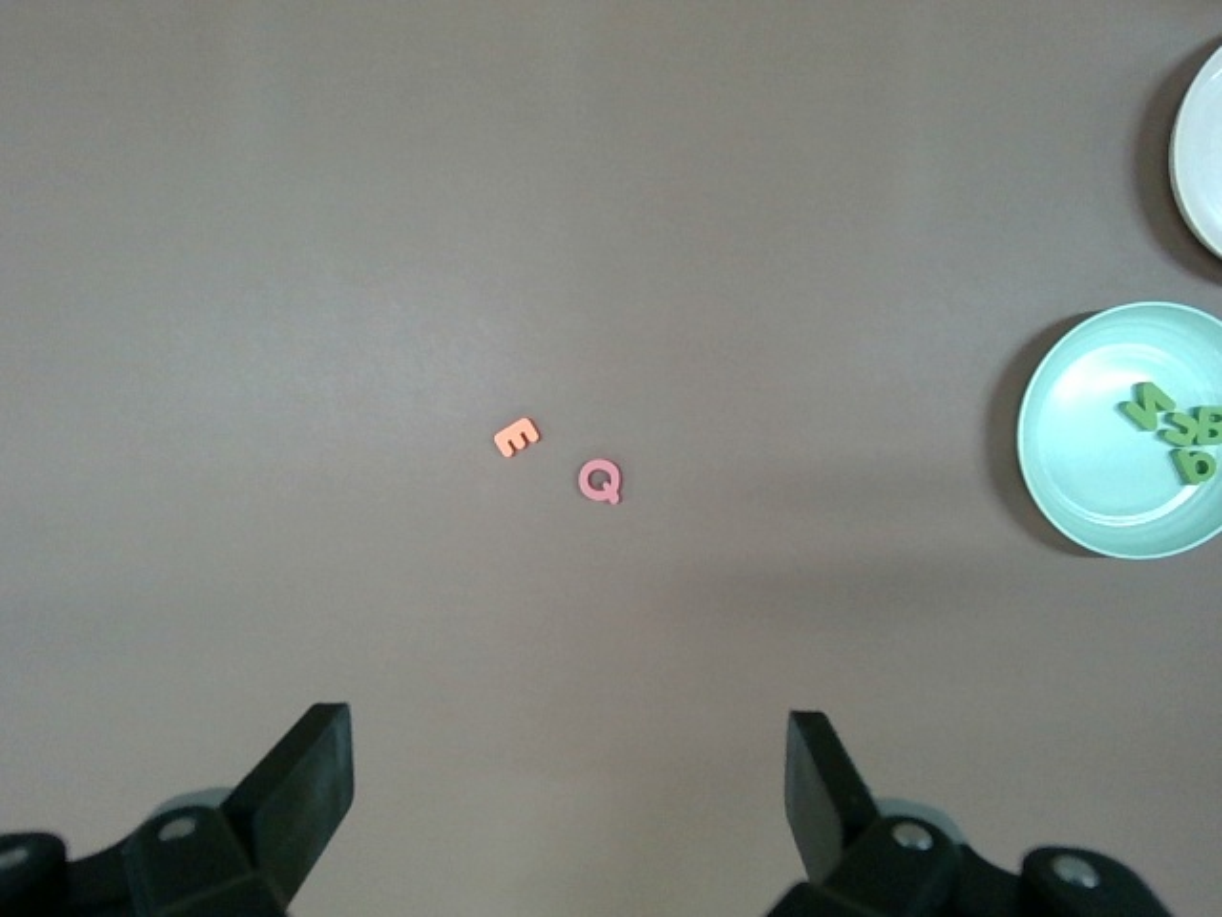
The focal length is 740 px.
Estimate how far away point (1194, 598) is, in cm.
60.0
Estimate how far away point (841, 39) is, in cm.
56.9
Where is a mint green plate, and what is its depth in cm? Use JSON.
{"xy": [1089, 446], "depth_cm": 58.6}
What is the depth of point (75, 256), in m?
0.581
